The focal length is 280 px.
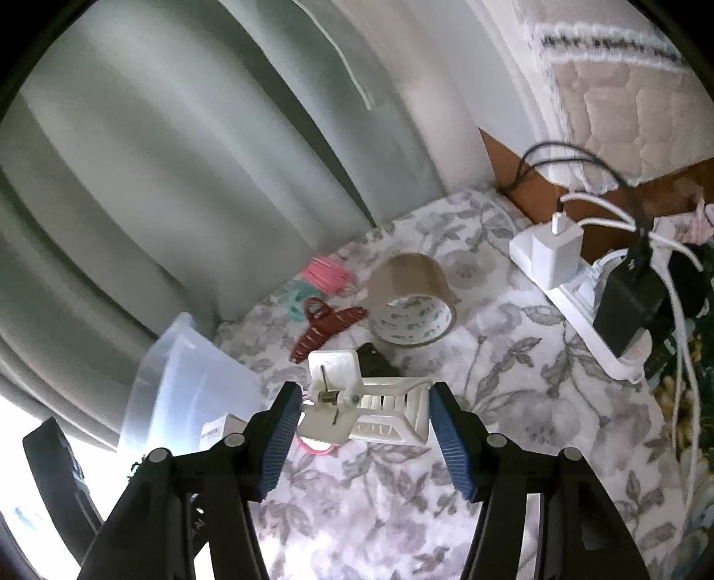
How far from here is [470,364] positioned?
24.2cm

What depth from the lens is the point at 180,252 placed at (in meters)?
0.39

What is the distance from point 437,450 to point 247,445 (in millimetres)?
189

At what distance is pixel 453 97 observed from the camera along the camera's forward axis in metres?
0.26

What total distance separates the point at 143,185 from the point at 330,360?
0.41m

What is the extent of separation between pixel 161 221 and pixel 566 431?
0.57 metres

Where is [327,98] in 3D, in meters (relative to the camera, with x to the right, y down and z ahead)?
(-0.041, -0.260, 0.254)

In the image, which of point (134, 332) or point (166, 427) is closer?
point (166, 427)

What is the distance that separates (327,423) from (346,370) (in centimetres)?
2.5

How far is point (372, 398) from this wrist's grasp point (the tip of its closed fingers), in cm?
0.8

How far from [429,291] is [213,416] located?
0.29m

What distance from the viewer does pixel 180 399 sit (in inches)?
9.72

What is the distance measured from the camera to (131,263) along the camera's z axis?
1.220ft

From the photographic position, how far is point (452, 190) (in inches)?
15.94

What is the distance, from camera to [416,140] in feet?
1.11

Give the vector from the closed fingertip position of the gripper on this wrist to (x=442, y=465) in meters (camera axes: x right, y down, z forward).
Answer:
(0.068, 0.092, 0.074)

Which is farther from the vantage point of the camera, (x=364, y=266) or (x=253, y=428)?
(x=364, y=266)

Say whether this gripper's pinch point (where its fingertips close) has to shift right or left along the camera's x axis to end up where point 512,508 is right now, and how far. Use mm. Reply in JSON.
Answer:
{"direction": "right", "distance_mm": 36}

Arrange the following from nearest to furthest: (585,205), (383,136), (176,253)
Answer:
1. (585,205)
2. (383,136)
3. (176,253)

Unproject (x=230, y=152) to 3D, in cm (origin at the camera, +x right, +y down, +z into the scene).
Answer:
(-17.4, -21.4, 28.8)

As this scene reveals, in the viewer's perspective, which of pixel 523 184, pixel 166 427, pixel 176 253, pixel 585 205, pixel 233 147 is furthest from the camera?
pixel 176 253

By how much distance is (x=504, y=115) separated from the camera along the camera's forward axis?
193mm

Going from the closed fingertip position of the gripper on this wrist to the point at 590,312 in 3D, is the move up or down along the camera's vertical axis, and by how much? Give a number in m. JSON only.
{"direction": "up", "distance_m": 0.038}

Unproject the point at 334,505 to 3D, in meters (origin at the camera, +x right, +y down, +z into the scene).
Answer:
(-0.028, 0.194, 0.230)

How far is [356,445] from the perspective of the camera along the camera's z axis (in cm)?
26.0

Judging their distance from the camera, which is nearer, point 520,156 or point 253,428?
point 253,428

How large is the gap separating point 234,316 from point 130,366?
26.0 cm
